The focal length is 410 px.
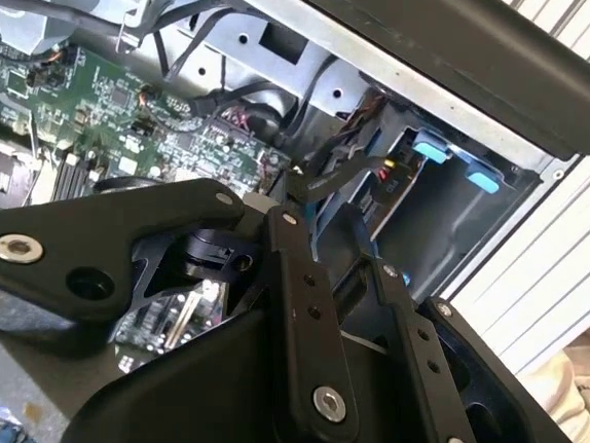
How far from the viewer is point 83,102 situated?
0.325 meters

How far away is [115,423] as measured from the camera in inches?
2.13

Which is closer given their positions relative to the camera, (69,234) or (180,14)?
(69,234)

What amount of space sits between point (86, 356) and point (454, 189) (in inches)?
9.57

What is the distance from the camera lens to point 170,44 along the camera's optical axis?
0.313 m

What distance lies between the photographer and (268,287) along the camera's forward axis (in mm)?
91

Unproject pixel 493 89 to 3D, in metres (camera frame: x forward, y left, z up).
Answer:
(0.165, -0.082, 0.054)

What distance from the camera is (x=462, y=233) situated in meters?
0.236

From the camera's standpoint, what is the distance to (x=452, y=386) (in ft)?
0.260

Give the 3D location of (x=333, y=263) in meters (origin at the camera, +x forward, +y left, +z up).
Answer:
(0.133, -0.013, -0.014)

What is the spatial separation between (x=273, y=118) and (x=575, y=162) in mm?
207

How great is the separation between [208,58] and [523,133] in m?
0.237

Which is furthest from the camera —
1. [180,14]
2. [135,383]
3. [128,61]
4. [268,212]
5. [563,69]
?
[128,61]

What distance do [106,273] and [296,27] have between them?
0.417 ft

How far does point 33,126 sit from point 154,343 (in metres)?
0.244

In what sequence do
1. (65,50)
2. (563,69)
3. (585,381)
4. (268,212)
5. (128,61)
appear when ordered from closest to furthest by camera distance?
(268,212)
(563,69)
(65,50)
(128,61)
(585,381)

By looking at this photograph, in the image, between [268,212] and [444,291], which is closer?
[268,212]

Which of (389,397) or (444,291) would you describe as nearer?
(389,397)

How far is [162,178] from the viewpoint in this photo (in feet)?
1.157

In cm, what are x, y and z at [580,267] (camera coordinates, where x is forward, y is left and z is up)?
(40.5, -29.1, -4.7)

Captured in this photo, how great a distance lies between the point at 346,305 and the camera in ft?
0.384

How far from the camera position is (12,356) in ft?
0.200

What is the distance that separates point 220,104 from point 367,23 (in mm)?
168
